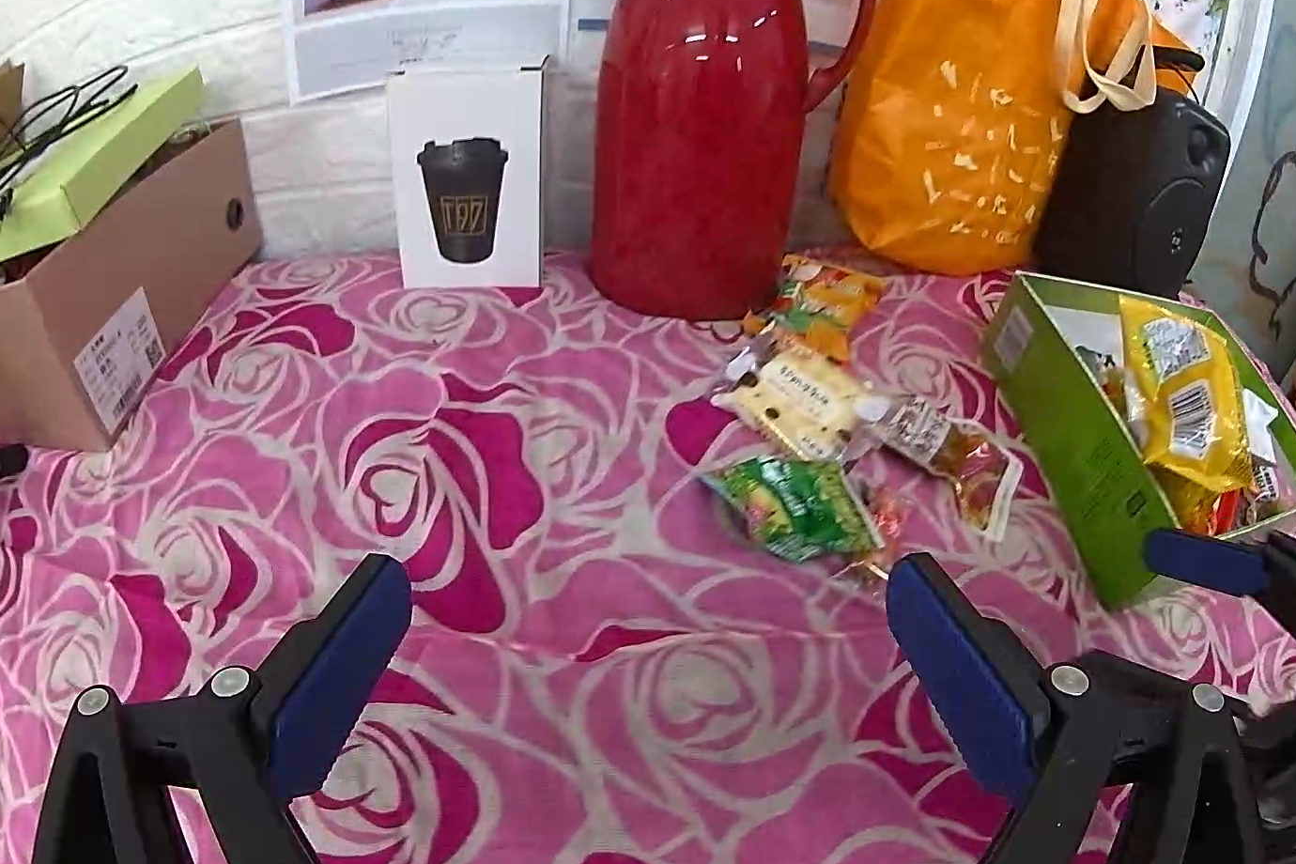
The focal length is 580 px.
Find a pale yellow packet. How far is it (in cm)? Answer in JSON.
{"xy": [797, 403], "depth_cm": 28.3}
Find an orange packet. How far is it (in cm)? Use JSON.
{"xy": [821, 300], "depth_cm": 34.2}
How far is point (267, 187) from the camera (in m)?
0.39
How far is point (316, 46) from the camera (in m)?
0.31
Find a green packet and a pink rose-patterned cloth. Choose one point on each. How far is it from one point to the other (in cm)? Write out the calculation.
Green packet: pixel (793, 506), depth ≈ 22.6 cm
Pink rose-patterned cloth: pixel (478, 501), depth ≈ 23.8 cm
Gap in the image plane ≈ 13.1 cm
Depth gap = 23.8 − 22.6 = 1.2 cm
Total distance = √(gap in the image plane² + depth gap²) = √(13.1² + 1.2²) = 13.2 cm
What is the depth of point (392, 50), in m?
0.33
